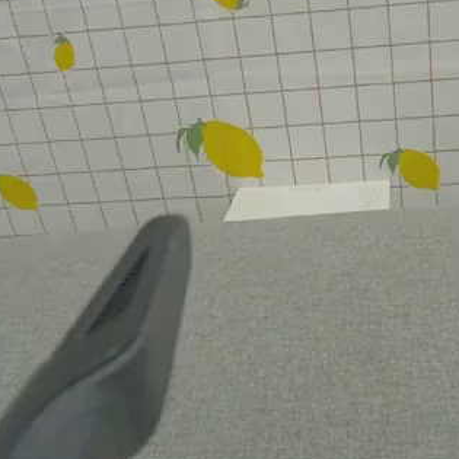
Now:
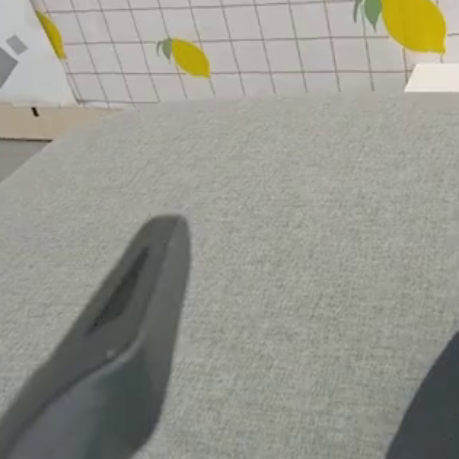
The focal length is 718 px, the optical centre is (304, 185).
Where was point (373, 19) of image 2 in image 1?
[195, 149]
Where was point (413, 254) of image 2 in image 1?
[193, 362]
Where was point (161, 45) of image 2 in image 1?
out of view
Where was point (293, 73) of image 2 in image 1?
[122, 202]
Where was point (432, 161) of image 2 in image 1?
[216, 281]
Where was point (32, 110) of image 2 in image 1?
out of view
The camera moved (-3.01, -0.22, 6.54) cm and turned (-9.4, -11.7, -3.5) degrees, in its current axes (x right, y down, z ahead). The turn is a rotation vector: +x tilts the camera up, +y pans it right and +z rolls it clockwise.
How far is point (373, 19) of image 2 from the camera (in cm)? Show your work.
Same point in image 1: (195, 149)
Lens distortion: small
With the camera's turn undone = (195, 149) rotated by (9.4, 11.7, 3.5) degrees = (348, 27)
Disparity in x = 348 − 373 = -25 px
Pixels from centre = 348 − 304 = 44 px
Depth = (focal length × move right − pixels from centre × move ahead) ÷ disparity = (718 × (-3.01) − 44 × 6.54) ÷ (-25) = (-2161.18 − 287.76) ÷ (-25) = -2448.94 ÷ (-25) = 98.0 cm
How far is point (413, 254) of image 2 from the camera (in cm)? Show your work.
Same point in image 1: (193, 362)
Lens distortion: small
With the camera's turn undone = (193, 362) rotated by (9.4, 11.7, 3.5) degrees = (335, 237)
Disparity in x = 335 − 413 = -78 px
Pixels from centre = 335 − 304 = 31 px
Depth = (focal length × move right − pixels from centre × move ahead) ÷ disparity = (718 × (-3.01) − 31 × 6.54) ÷ (-78) = (-2161.18 − 202.74) ÷ (-78) = -2363.92 ÷ (-78) = 30.3 cm
